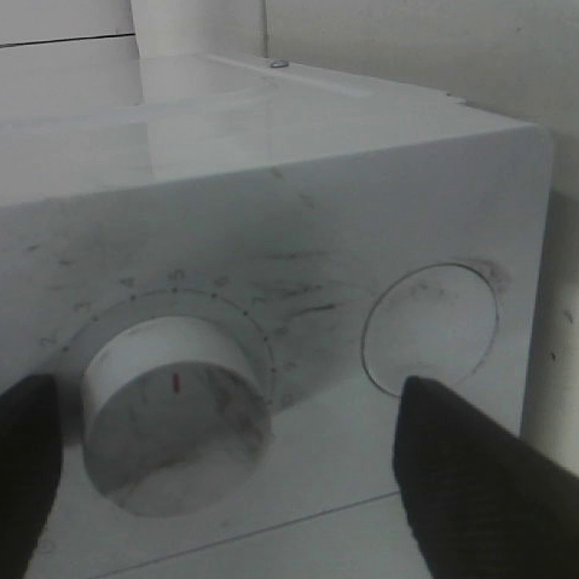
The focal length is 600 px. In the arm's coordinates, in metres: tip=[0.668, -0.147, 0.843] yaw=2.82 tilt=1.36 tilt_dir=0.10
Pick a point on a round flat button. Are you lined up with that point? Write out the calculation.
Round flat button: at (429, 331)
Spot straight below the gripper: (225, 422)
Error right in the picture ≈ -0.014 m (measured parallel to the ground, though from here the point appears right of the landing spot)
Error up in the picture ≈ -0.003 m
Picture right, in the arm's axes = (cos(yaw), sin(yaw)) = (cos(2.82), sin(2.82)) = (-0.949, 0.316)
Picture up, in the arm's axes = (-sin(yaw), cos(yaw)) = (-0.316, -0.949)
Move = error right * picture right + error up * picture up = -0.014 * (-0.949, 0.316) + (-0.003) * (-0.316, -0.949) = (0.014, -0.002) m
Target = tip + move = (0.668, -0.147) + (0.014, -0.002) = (0.682, -0.149) m
Length of the move = sqrt(0.014^2 + (-0.002)^2) = 0.014 m
Lined up (within 0.02 m)? 0.014 < 0.02, so yes
